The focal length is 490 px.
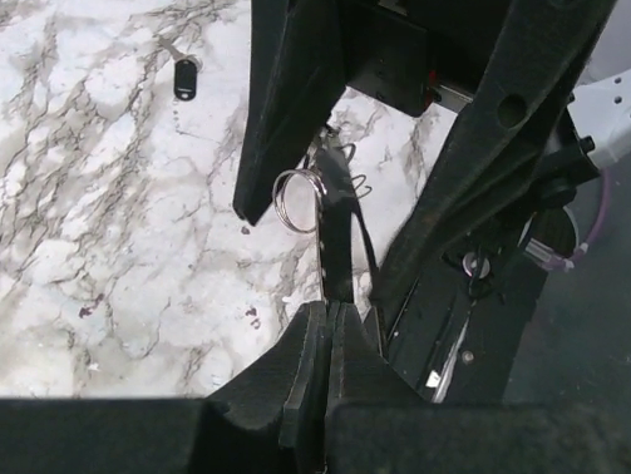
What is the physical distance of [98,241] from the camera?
44.2 centimetres

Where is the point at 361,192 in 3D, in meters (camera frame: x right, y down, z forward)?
(0.049, -0.047, 0.517)

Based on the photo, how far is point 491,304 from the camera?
0.494 m

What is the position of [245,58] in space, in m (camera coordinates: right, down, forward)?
(-0.076, -0.196, 0.553)

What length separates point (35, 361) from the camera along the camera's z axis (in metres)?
0.395

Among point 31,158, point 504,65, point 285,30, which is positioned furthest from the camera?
point 31,158

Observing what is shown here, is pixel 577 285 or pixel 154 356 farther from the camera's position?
pixel 577 285

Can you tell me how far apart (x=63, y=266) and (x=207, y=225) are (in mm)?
124

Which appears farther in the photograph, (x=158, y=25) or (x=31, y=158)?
(x=158, y=25)

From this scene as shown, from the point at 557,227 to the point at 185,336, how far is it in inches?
16.73

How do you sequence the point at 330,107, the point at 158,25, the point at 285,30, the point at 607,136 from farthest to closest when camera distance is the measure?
the point at 158,25
the point at 607,136
the point at 330,107
the point at 285,30

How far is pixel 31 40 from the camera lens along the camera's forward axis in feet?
1.665

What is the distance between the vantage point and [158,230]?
456 millimetres

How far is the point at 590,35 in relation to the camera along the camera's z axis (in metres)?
0.117

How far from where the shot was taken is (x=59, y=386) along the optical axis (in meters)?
0.391

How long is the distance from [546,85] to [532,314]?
1.406 feet

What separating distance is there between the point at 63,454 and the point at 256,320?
415 mm

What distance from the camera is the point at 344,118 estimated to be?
55.0 centimetres

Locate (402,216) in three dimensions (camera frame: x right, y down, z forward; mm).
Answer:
(92, -22, 516)

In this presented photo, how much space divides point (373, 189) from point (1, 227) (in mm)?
339

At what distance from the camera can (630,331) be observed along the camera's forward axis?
51.5cm

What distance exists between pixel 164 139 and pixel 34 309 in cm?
19.2
